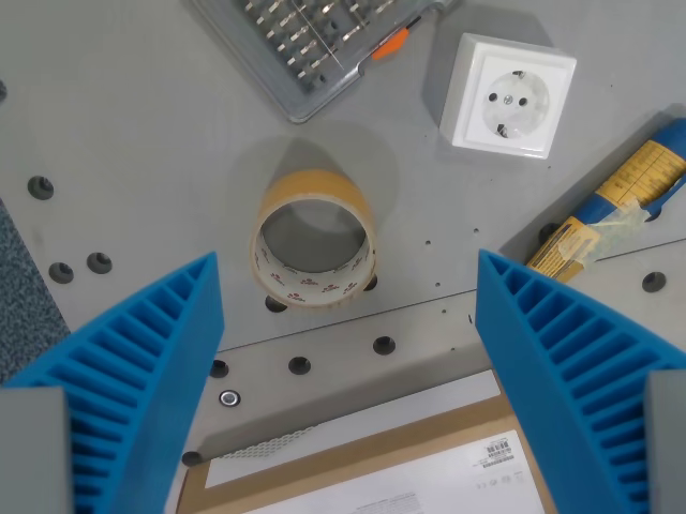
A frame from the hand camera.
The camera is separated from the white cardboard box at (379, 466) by 492 mm.
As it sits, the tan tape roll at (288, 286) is 48 mm tall.
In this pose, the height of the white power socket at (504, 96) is 50 mm.
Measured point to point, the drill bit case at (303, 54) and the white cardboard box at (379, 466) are 302 mm apart.
